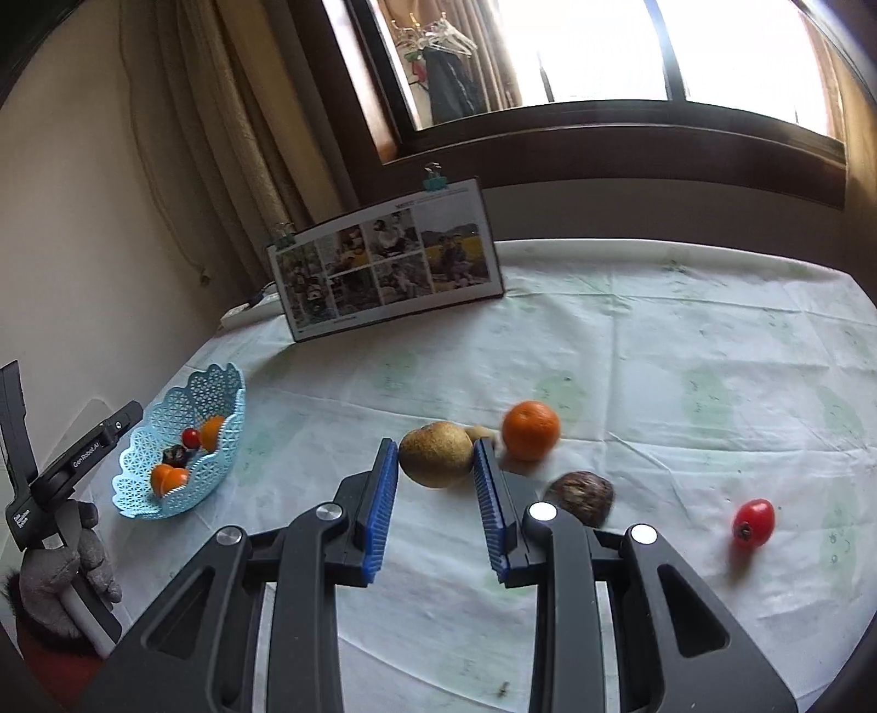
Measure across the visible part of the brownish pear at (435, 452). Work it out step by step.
Real span ≈ 2.4 cm
Edge pixels: (435, 422), (435, 488)
Span in the image = 488 − 422 = 66 px
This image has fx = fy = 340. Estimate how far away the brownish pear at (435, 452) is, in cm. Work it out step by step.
Distance = focal length × real span / span in the image = 340 × 2.4 / 66 = 12.4 cm
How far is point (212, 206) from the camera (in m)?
0.77
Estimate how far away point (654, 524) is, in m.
0.14
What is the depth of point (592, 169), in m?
0.54
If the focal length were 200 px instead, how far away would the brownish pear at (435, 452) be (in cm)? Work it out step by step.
Distance = focal length × real span / span in the image = 200 × 2.4 / 66 = 7.3 cm
